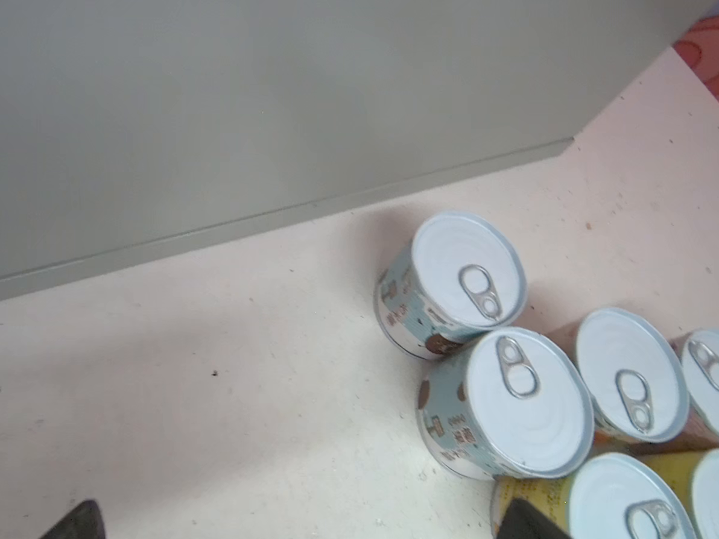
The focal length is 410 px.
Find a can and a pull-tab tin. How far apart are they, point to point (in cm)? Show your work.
Can: pixel (452, 285), depth ≈ 23.9 cm
Pull-tab tin: pixel (512, 358), depth ≈ 22.9 cm
Difference in the image plane ≈ 4.9 cm
Depth difference = 23.9 − 22.9 = 1.0 cm
Total distance = √(difference in the image plane² + depth difference²) = √(4.9² + 1.0²) = 5.0 cm
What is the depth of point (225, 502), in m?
0.23
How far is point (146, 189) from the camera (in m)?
0.21
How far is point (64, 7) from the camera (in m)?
0.12
